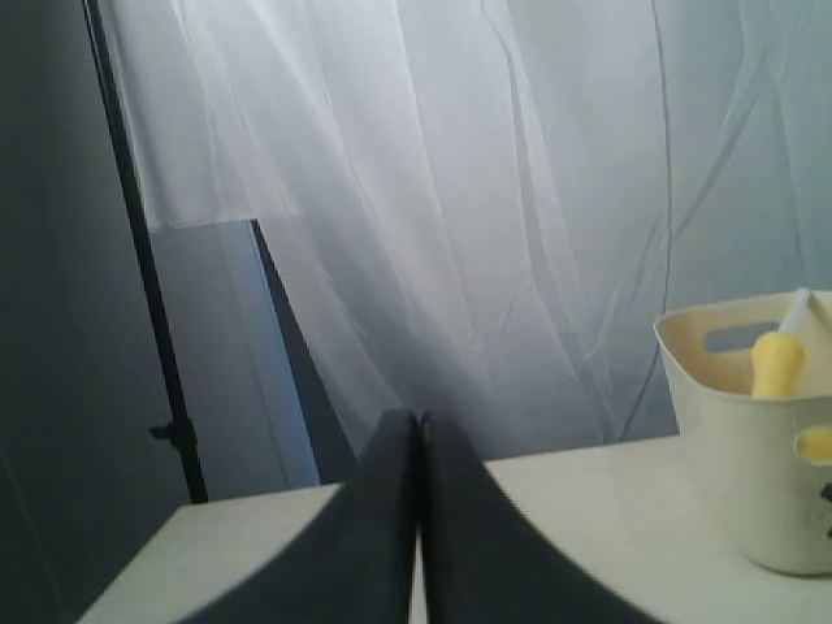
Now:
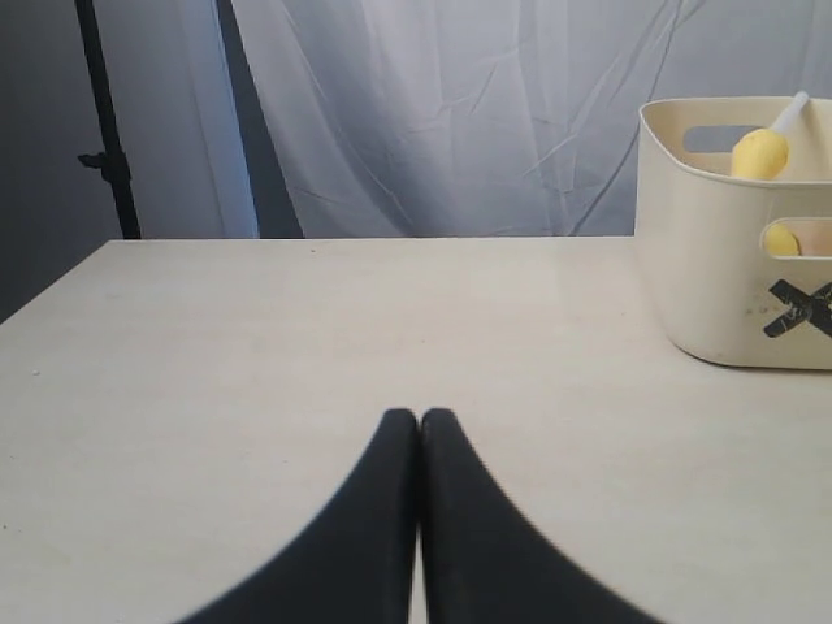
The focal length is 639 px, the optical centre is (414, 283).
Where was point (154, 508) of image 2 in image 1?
out of view
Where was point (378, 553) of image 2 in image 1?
on the gripper
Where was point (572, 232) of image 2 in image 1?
[622, 432]
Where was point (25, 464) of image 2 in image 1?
out of view
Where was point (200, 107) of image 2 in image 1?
[256, 362]
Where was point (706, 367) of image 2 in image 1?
[782, 580]
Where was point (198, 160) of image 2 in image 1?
[256, 410]
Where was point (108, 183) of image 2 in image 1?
[176, 450]
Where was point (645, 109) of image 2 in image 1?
[658, 325]
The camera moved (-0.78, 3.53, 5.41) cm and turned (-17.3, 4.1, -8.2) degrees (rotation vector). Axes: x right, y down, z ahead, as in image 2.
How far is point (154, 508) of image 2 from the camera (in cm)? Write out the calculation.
Match in image 1: out of view, so can't triangulate
Estimated depth ≈ 37.3 cm
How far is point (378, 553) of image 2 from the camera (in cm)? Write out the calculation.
Match in image 1: it moves with the camera, so can't triangulate
Estimated depth ≈ 7.2 cm
